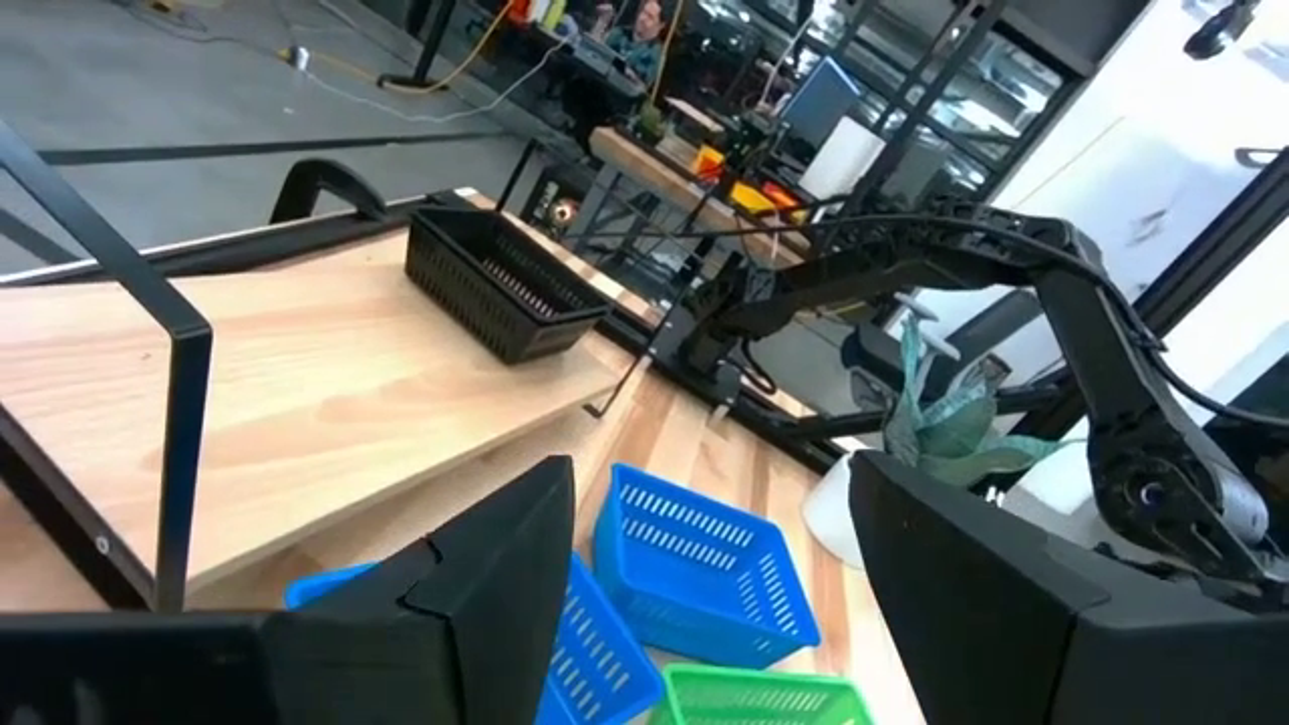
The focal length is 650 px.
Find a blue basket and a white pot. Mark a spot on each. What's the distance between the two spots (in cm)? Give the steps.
Blue basket: at (695, 574), depth: about 51.4 cm
White pot: at (826, 510), depth: about 67.3 cm
Difference across the image: about 14.7 cm
Depth difference = 67.3 - 51.4 = 15.9 cm
Total distance = sqrt(difference across the image^2 + depth difference^2) = sqrt(14.7^2 + 15.9^2) = 21.7 cm
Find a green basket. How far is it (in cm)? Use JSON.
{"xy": [718, 695], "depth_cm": 39.6}
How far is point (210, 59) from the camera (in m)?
2.796
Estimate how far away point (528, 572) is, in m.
0.079
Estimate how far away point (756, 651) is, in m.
0.437
